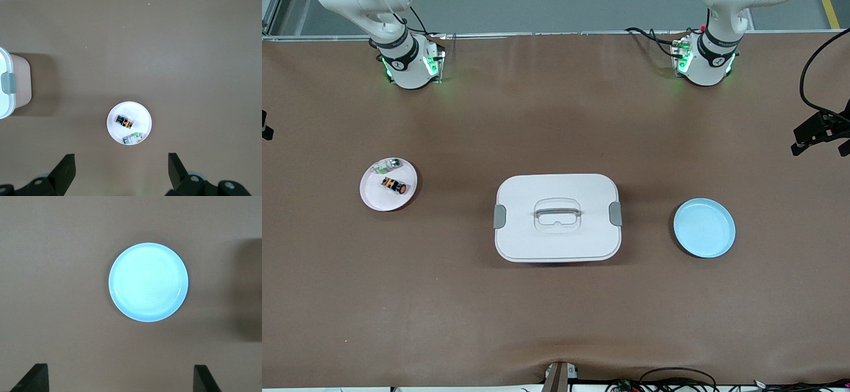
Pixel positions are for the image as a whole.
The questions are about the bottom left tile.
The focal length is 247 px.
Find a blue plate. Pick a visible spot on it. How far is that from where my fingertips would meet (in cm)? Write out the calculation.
Where the fingertips would meet: pixel (120, 378), depth ~ 16.4 cm
Blue plate: pixel (148, 281), depth ~ 58.9 cm
Ahead = object depth - fingertip depth = 58.9 - 16.4 = 42.5 cm
Right of the fingertips ~ 4.0 cm
Down from the fingertips ~ -7.3 cm
Straight-line distance = sqrt(ahead**2 + right**2 + down**2) = sqrt(42.5**2 + 4.0**2 + (-7.3)**2) = 43.3 cm
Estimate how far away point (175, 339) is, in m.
0.607
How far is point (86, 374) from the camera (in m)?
0.605
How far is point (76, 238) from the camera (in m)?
0.581
